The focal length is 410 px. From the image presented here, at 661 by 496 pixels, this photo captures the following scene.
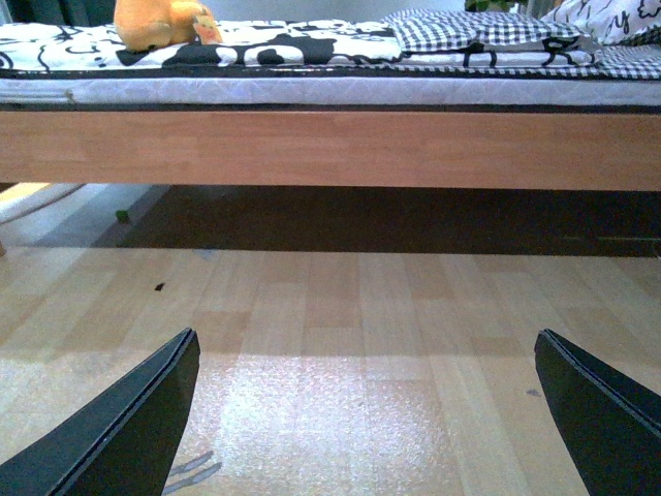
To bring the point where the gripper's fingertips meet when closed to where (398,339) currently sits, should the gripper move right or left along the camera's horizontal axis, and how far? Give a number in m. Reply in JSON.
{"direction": "right", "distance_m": 0.137}

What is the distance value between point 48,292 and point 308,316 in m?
0.668

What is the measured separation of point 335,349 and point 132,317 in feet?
1.569

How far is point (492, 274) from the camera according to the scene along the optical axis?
1.072 m

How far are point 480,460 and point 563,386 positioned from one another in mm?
643

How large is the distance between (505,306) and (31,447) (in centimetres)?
102.0

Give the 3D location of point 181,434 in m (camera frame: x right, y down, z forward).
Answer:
(-0.034, 0.041, 0.093)

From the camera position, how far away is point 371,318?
0.944m

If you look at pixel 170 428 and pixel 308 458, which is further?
pixel 308 458

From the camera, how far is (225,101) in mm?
871

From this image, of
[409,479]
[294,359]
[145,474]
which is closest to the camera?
[145,474]

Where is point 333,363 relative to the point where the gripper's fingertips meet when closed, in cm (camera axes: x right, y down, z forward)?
(-0.4, 20.2, 73.5)

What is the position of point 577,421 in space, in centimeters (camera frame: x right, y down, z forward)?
(5.2, 3.6, 8.6)

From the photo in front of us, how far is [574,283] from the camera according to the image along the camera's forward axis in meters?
1.031

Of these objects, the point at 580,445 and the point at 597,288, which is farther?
the point at 597,288

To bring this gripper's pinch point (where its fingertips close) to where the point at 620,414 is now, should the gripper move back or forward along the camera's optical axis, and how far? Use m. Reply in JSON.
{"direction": "back", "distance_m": 0.025}

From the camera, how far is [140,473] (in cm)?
7.7

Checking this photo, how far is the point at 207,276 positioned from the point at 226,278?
0.180ft

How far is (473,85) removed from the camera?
84.2cm

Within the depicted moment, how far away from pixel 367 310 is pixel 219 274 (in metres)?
0.405

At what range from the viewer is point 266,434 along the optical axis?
687 mm

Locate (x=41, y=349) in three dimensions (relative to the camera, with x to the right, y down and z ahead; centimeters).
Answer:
(-61.1, 20.5, 86.0)

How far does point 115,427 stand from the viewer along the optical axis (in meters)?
0.069

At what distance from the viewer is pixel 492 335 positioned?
2.931 feet

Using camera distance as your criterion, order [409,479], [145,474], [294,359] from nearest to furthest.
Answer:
1. [145,474]
2. [409,479]
3. [294,359]

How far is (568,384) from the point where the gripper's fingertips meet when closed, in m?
0.046

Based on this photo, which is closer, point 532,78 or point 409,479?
point 409,479
